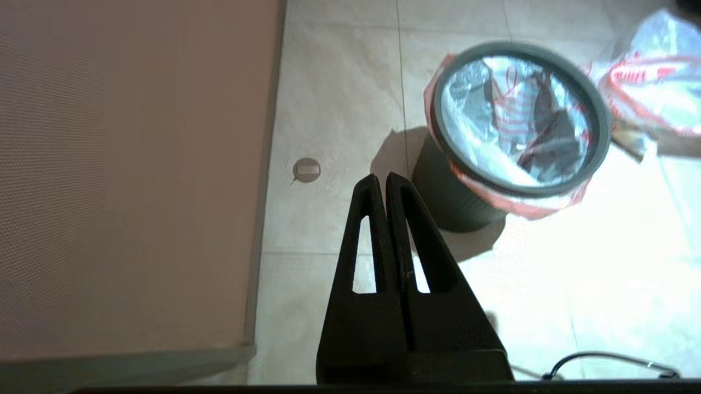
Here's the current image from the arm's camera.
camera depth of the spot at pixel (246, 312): 23.2 in
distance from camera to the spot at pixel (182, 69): 16.4 in
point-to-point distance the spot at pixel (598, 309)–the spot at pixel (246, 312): 26.1 in
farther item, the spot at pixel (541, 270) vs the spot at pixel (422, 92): the spot at pixel (422, 92)
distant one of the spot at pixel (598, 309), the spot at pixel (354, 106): the spot at pixel (354, 106)
